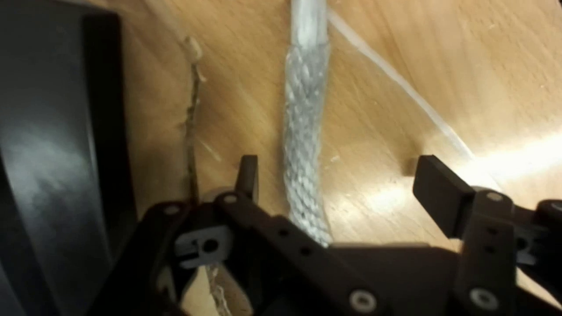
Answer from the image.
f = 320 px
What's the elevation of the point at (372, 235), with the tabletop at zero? ~0 millimeters
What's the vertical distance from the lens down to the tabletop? ~145 millimeters
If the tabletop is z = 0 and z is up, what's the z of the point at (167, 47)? ~49 millimeters
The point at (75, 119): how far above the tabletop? ~68 millimeters
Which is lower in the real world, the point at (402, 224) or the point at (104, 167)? The point at (402, 224)
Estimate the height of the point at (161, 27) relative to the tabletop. ~49 millimeters
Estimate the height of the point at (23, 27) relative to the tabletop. ~69 millimeters
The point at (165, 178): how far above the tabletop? ~50 millimeters
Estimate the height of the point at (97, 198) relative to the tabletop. ~68 millimeters
